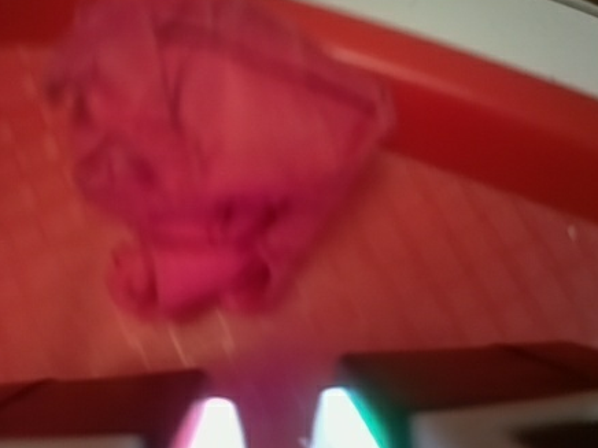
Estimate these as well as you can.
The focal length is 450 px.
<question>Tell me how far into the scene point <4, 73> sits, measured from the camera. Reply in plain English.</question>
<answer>The range from the camera to point <4, 73> is 9.9cm.</answer>
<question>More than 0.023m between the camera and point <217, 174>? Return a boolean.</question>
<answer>True</answer>
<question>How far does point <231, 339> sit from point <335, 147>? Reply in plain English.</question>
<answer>The actual distance between point <335, 147> and point <231, 339> is close to 4.5cm.</answer>
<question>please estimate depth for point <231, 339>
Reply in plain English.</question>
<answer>The z-distance from the camera to point <231, 339> is 8.7cm.</answer>
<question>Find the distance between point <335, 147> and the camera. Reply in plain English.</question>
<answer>Relative to the camera, point <335, 147> sits at a depth of 6.3cm.</answer>
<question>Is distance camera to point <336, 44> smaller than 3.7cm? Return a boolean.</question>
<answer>False</answer>
